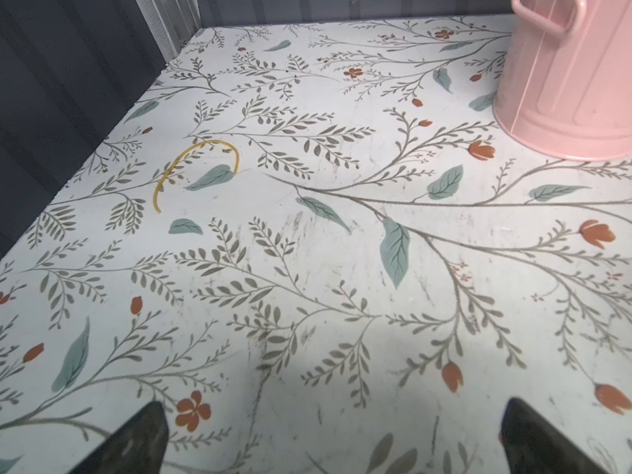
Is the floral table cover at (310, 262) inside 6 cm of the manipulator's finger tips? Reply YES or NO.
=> NO
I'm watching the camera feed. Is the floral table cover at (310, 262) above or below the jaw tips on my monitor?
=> above
